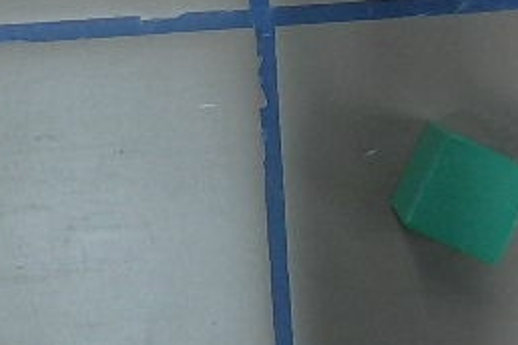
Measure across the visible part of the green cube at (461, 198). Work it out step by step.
Physical span ≈ 5.0 cm
Opposite edges: (442, 241), (485, 146)
Span in the image = √((485 − 442)² + (241 − 146)²) = 104 px
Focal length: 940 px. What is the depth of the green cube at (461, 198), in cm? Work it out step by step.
Distance = focal length × physical span ÷ span in the image = 940 × 5.0 ÷ 104 = 45.2 cm
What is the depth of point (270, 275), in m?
0.496
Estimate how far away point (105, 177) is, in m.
0.487
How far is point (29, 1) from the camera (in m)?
0.472
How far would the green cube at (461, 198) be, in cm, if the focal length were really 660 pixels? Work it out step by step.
Distance = focal length × physical span ÷ span in the image = 660 × 5.0 ÷ 104 = 31.7 cm
